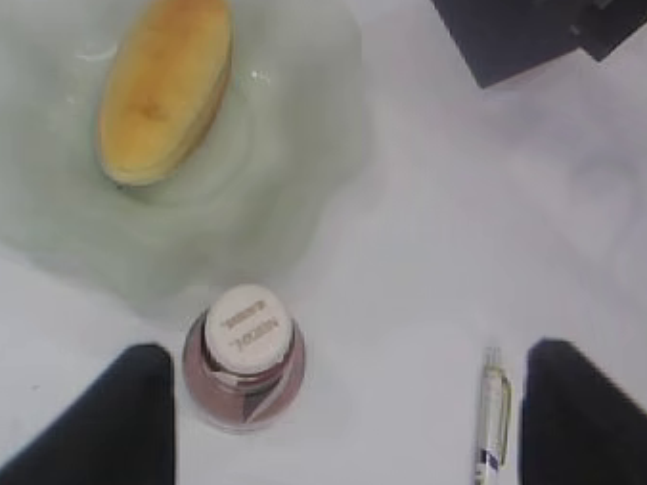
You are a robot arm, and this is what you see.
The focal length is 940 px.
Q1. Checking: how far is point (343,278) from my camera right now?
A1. Roughly 52.5 cm from the viewpoint.

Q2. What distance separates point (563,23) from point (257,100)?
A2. The distance is about 17.8 cm.

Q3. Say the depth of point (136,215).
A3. 51.9 cm.

